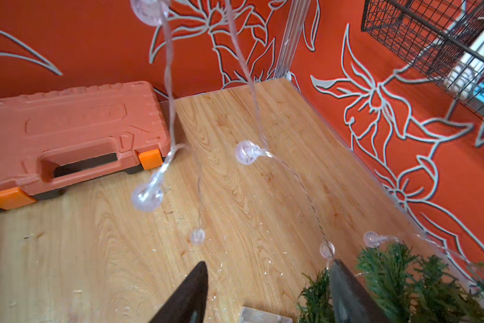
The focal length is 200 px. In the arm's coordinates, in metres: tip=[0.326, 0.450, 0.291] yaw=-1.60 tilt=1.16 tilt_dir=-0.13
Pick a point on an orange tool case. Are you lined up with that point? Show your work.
Orange tool case: pixel (66, 136)
Where the gripper would land if lowered vertically: (230, 313)
Gap right in the picture ≈ -0.305 m
Gap up in the picture ≈ 0.214 m
Picture right, in the arm's axes = (cos(yaw), sin(yaw)) = (cos(-1.60), sin(-1.60)) = (-0.029, -1.000)
Picture up, in the arm's axes = (-sin(yaw), cos(yaw)) = (1.000, -0.029)
Move = gap right × picture right + gap up × picture up = -0.305 × (-0.029, -1.000) + 0.214 × (1.000, -0.029) = (0.223, 0.299) m
Target = tip + move = (0.326, 0.450) + (0.223, 0.299) = (0.549, 0.749) m
Distance to move = √(0.223² + 0.299²) = 0.373 m
Lined up (within 0.02 m)? 0.373 ≥ 0.02, so no
